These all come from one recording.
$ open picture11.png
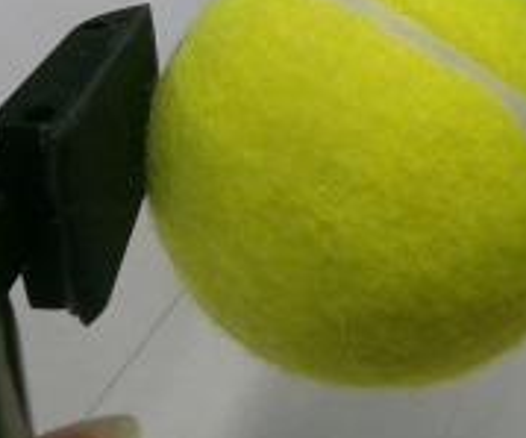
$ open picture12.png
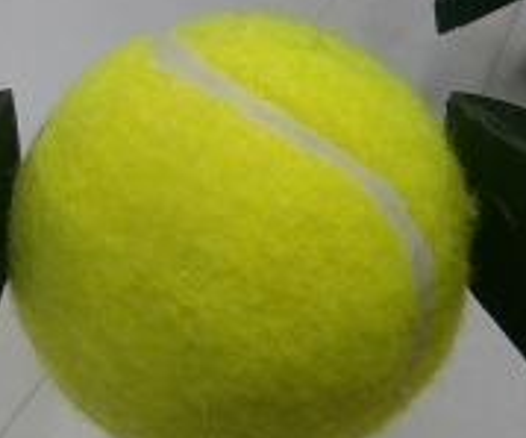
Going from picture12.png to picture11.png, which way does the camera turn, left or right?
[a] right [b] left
[b]
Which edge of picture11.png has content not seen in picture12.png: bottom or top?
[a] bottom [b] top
[a]
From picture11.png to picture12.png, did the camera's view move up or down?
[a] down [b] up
[b]
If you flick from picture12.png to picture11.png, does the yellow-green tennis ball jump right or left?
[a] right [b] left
[a]
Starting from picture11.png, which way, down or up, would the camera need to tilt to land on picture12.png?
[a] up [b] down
[a]
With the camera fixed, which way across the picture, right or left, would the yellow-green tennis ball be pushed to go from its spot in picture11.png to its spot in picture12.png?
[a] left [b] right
[a]
